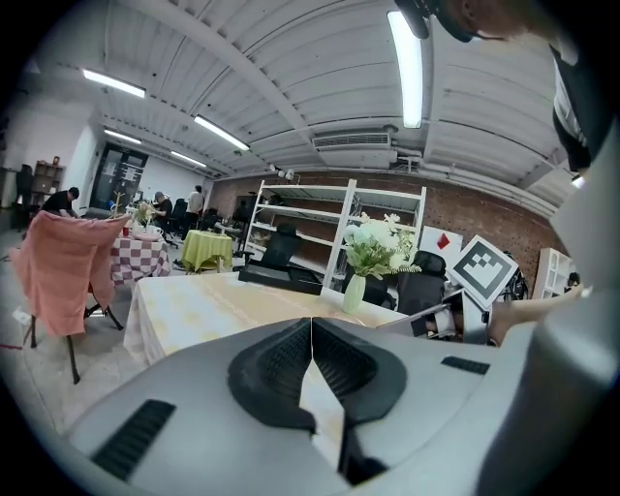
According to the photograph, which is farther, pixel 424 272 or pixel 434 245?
pixel 434 245

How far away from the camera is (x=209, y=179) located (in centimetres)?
466.9

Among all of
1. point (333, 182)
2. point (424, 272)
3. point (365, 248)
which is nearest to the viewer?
point (365, 248)

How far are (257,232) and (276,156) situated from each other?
6.931ft

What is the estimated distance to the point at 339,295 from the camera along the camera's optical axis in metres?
0.590

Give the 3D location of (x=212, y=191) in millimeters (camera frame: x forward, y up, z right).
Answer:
(4845, 2180, -3759)

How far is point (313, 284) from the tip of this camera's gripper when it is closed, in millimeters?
422

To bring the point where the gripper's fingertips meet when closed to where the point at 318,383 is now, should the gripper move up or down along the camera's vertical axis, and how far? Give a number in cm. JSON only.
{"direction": "down", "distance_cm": 14.4}

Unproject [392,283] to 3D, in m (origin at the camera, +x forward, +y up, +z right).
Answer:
(1.716, -0.463, 1.068)

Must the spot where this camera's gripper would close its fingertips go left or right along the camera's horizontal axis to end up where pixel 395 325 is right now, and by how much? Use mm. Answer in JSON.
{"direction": "right", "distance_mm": 100}

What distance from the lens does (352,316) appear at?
418 millimetres

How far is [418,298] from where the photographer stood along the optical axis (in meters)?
1.035

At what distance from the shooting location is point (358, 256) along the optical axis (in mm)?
417

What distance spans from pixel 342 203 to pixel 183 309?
278.1cm

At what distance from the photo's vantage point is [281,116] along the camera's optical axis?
1977mm

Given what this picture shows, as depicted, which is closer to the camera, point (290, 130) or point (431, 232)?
point (431, 232)

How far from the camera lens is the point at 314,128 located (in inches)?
84.20

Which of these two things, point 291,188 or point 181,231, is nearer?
point 291,188

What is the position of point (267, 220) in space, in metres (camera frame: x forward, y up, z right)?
(3.428, 0.660, -1.019)

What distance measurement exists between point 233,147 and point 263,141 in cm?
109.5

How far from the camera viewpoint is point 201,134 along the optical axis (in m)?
2.538

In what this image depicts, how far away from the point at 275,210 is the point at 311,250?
3.729ft

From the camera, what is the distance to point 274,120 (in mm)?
2094

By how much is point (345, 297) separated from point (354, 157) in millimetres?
2573

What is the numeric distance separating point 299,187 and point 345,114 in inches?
54.76

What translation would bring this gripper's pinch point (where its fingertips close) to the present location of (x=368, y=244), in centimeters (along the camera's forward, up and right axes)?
(28.5, 6.2, 15.7)

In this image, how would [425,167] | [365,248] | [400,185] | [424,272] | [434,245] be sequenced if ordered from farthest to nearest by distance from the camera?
[400,185], [425,167], [434,245], [424,272], [365,248]
